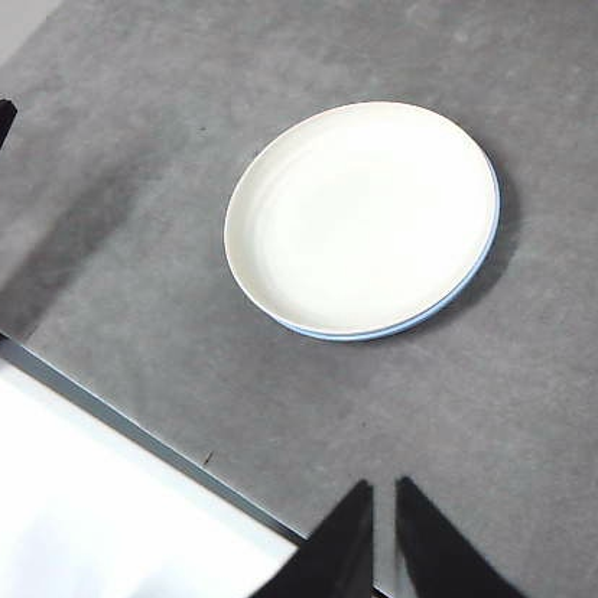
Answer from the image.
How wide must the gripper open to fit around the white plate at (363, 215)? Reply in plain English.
Probably around 19.8 centimetres.

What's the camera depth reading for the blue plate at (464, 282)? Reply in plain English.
About 43.1 centimetres from the camera.

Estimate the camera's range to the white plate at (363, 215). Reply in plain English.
I'd say 49.7 centimetres.

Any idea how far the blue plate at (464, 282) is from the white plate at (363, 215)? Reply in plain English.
It's about 11.1 centimetres.

